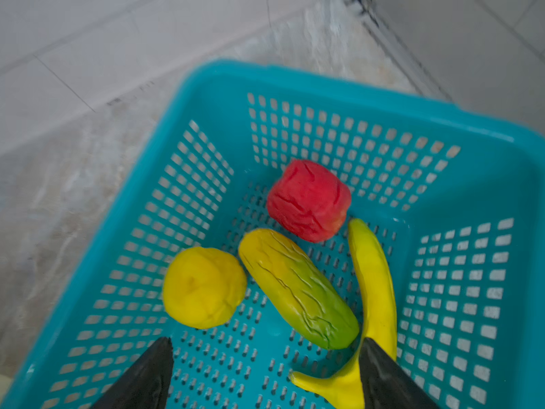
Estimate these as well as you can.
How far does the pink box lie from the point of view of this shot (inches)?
pink box not found
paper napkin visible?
no
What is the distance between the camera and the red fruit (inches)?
7.5
